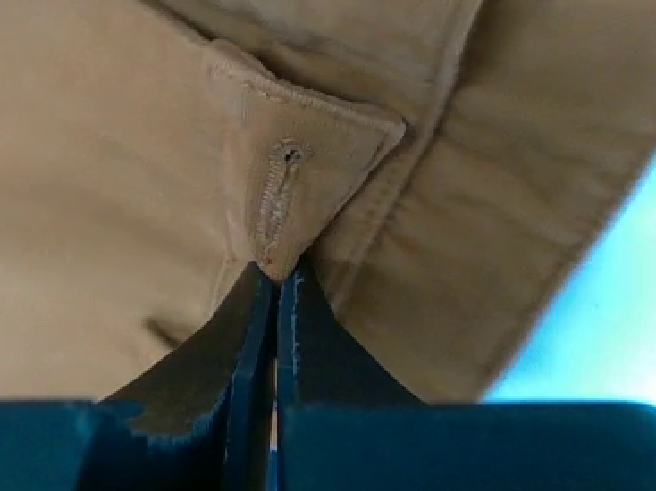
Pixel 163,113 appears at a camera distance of 6 in.
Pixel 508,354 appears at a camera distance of 5 in.
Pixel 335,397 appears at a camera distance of 3 in.
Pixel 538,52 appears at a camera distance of 5 in.
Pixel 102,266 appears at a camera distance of 7 in.
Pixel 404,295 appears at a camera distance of 6 in.
